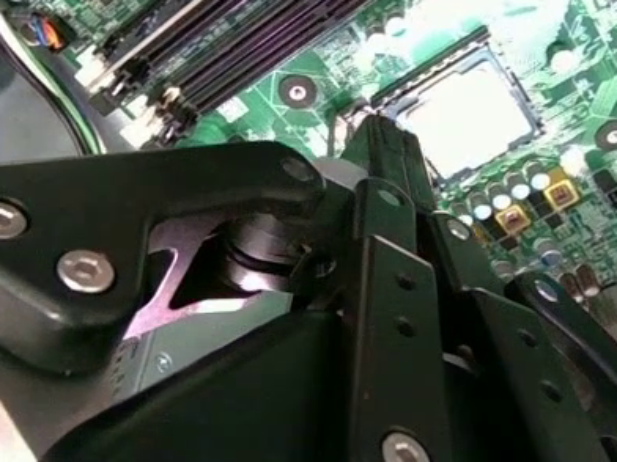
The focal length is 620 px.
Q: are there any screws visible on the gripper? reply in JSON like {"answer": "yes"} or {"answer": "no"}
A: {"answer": "yes"}
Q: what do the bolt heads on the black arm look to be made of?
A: shiny silver metal
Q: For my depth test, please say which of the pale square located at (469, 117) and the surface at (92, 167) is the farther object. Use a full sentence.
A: Seen from the camera, of the pale square located at (469, 117) and the surface at (92, 167) the further one is the pale square located at (469, 117).
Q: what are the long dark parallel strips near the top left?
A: They look like memory slots.
